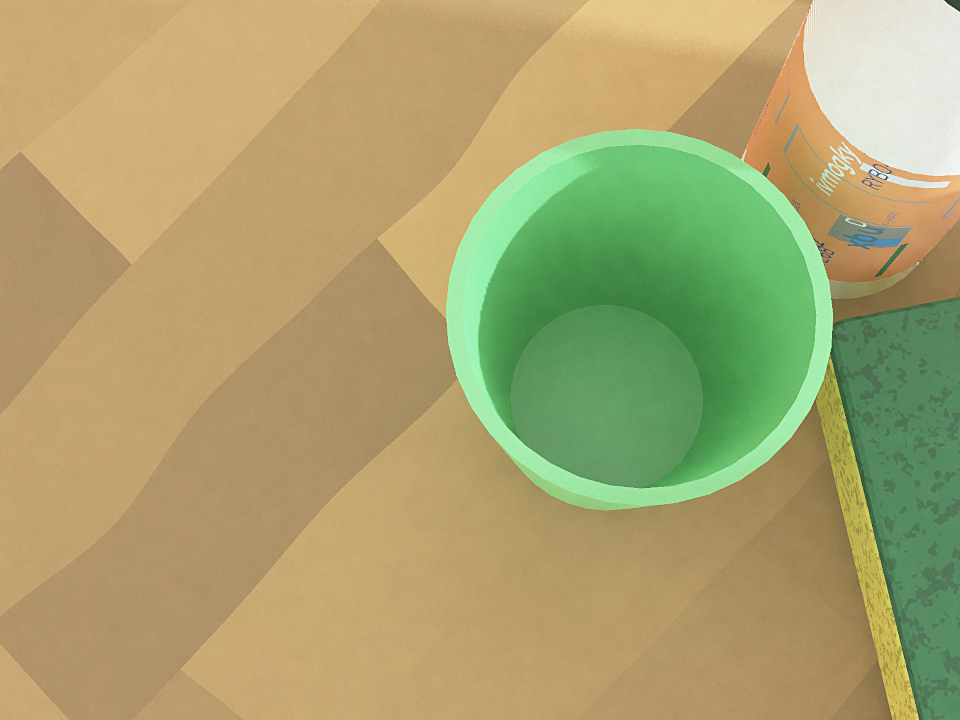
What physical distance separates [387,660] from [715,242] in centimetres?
11.5

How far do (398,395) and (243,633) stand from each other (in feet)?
0.203

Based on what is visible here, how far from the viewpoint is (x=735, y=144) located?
1.399 feet

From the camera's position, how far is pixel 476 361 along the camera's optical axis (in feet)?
1.134

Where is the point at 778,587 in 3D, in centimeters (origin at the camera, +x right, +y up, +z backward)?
(6.5, -4.9, -40.5)

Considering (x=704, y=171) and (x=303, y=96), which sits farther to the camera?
(x=303, y=96)

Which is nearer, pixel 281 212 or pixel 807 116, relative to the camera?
pixel 807 116

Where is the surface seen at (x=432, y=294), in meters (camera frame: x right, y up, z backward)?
(-0.011, 0.015, -0.418)

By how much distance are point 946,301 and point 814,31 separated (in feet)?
0.282

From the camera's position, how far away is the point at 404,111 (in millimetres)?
428

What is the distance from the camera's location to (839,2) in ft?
1.036

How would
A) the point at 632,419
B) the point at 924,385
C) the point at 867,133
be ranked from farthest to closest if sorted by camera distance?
1. the point at 632,419
2. the point at 924,385
3. the point at 867,133

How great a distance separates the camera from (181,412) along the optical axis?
0.412 meters

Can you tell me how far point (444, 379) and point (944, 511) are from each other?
11.1 cm

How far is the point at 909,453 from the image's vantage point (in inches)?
14.99

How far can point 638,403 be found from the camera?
0.409m

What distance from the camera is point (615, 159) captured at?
0.345m
